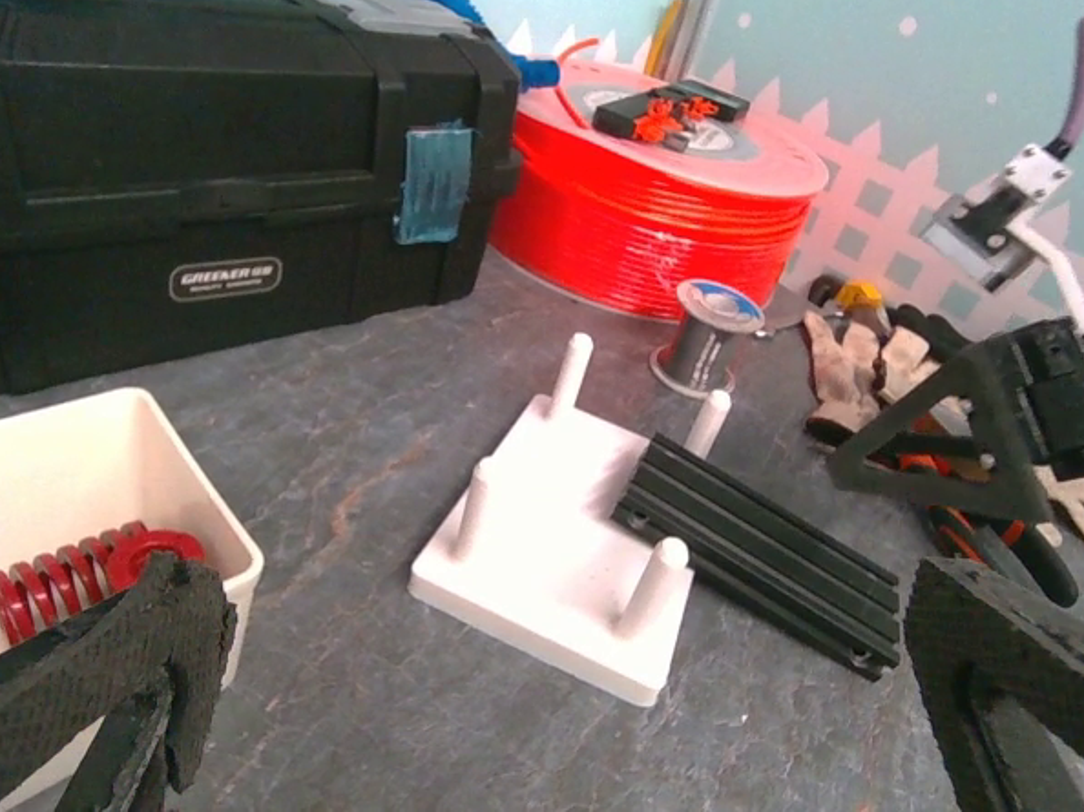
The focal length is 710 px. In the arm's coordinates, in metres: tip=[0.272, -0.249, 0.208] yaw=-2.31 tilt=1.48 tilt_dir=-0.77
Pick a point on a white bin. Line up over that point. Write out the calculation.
White bin: at (75, 469)
Where the gripper would land: below the picture
Offset right in the picture ≈ -0.175 m
Offset up in the picture ≈ 0.156 m
Picture right, in the arm's axes = (cos(yaw), sin(yaw)) = (cos(-2.31), sin(-2.31)) = (-0.674, -0.739)
Picture up, in the arm's axes = (-sin(yaw), cos(yaw)) = (0.739, -0.674)
Move = offset right × picture right + offset up × picture up = -0.175 × (-0.674, -0.739) + 0.156 × (0.739, -0.674) = (0.233, 0.024) m
Target = tip + move = (0.272, -0.249) + (0.233, 0.024) = (0.505, -0.225) m
Distance to move = √(0.233² + 0.024²) = 0.234 m
Lined up before the move (within 0.02 m)? 0.234 ≥ 0.02, so no
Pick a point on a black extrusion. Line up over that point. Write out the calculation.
Black extrusion: at (769, 561)
Where the gripper would land: below the picture
Offset right in the picture ≈ 0.134 m
Offset up in the picture ≈ 0.196 m
Picture right, in the arm's axes = (cos(yaw), sin(yaw)) = (cos(-2.31), sin(-2.31)) = (-0.674, -0.739)
Picture up, in the arm's axes = (-sin(yaw), cos(yaw)) = (0.739, -0.674)
Move = offset right × picture right + offset up × picture up = 0.134 × (-0.674, -0.739) + 0.196 × (0.739, -0.674) = (0.055, -0.231) m
Target = tip + move = (0.272, -0.249) + (0.055, -0.231) = (0.327, -0.480) m
Distance to move = √(0.055² + (-0.231)²) = 0.237 m
Lined up before the move (within 0.02 m)? 0.237 ≥ 0.02, so no
